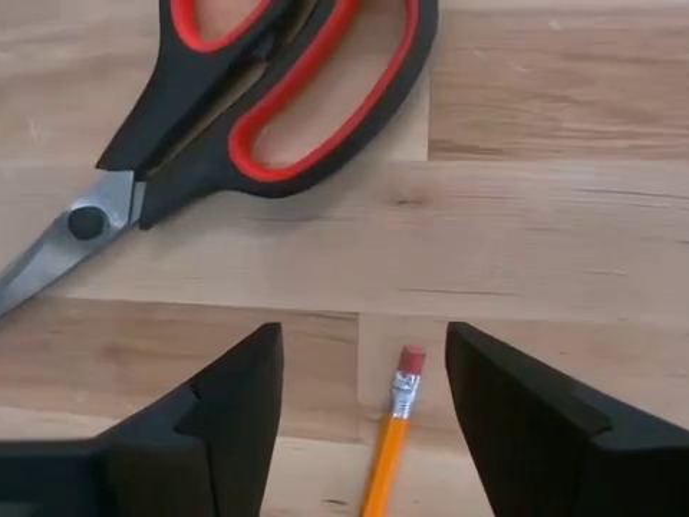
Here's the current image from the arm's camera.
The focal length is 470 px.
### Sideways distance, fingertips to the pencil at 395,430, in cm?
1.0 centimeters right, roughly.

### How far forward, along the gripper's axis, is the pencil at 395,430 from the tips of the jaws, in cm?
1.7 centimeters from the fingertips.

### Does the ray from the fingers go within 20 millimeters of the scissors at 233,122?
nope

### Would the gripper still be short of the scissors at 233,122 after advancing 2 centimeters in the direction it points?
yep

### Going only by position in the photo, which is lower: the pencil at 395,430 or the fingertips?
In the photo, the pencil at 395,430 appears lower than the fingertips.

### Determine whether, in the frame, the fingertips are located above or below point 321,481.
The fingertips appear above point 321,481 in the frame.

